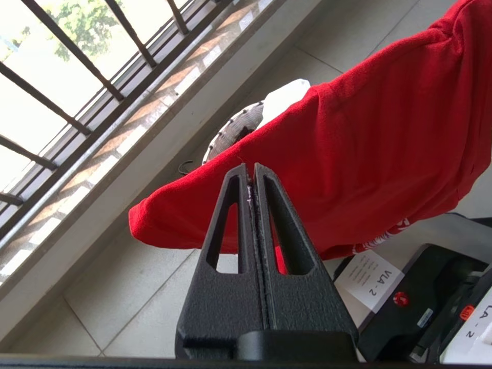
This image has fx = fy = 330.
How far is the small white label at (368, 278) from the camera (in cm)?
70.1
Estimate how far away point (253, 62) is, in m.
1.115
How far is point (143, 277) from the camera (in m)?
1.110
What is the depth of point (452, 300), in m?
0.539
